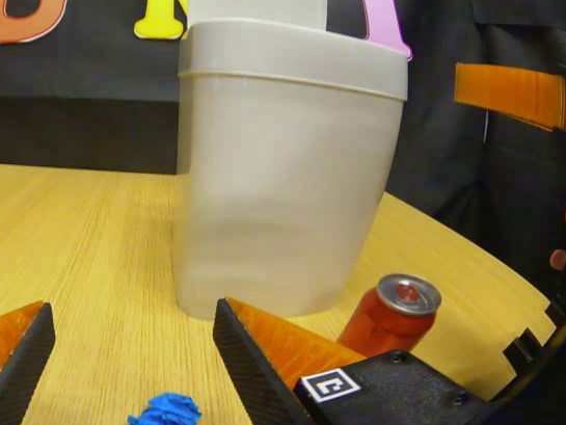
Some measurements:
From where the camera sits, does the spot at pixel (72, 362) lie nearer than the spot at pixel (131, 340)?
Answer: yes
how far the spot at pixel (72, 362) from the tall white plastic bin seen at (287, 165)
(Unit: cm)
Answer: 22.7
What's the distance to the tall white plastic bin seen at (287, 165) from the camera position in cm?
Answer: 23.2
